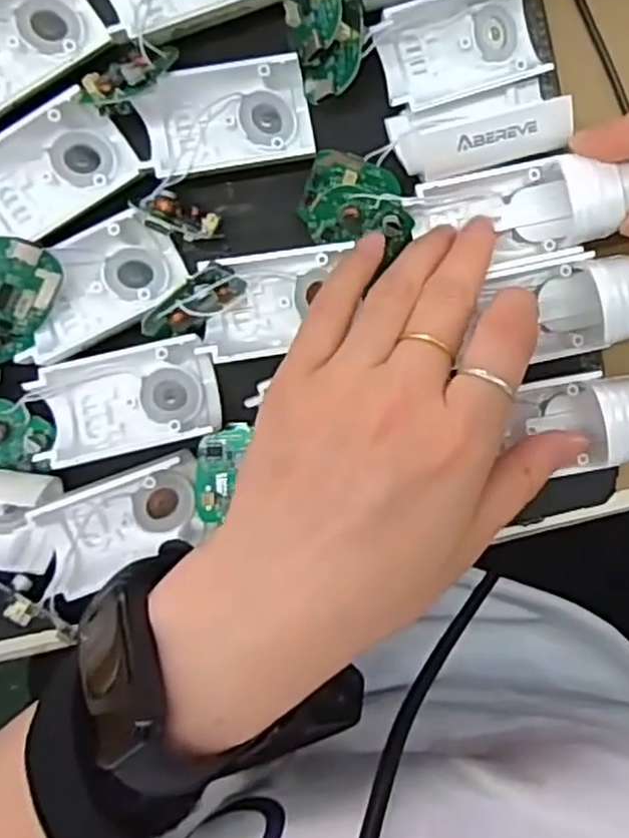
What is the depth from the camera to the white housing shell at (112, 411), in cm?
25.7
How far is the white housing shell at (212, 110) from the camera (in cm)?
26.0
